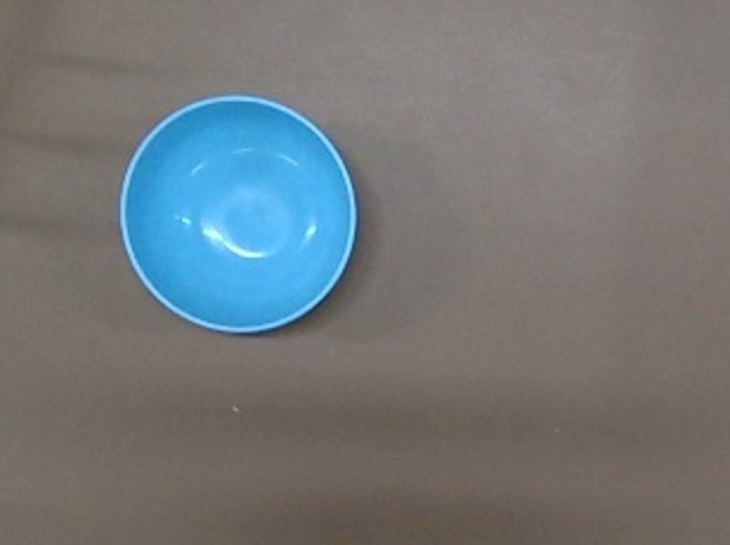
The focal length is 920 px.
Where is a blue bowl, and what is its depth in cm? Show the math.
Position in the image: (242, 211)
Endpoints: (119, 214), (357, 214)
Apparent span = 357 - 119 = 238 px
Actual span ≈ 13.8 cm
Distance = focal length × actual span / apparent span = 920 × 13.8 / 238 = 53.3 cm
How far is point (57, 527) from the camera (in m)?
0.60
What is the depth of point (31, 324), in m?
0.58
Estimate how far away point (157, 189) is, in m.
0.54
